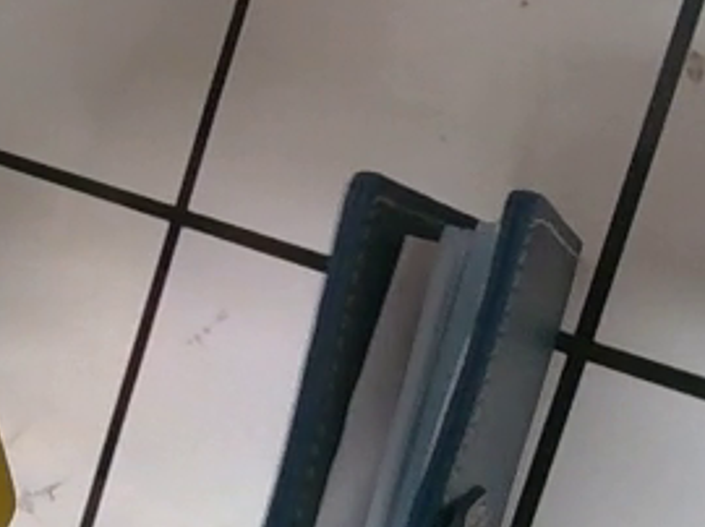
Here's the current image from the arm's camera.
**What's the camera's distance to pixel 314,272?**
approximately 22.5 centimeters

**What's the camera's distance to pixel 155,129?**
approximately 24.9 centimeters

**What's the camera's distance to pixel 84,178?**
approximately 25.8 centimeters

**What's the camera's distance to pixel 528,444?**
approximately 20.0 centimeters

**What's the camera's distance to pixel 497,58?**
approximately 21.2 centimeters

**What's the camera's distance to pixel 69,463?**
approximately 24.9 centimeters

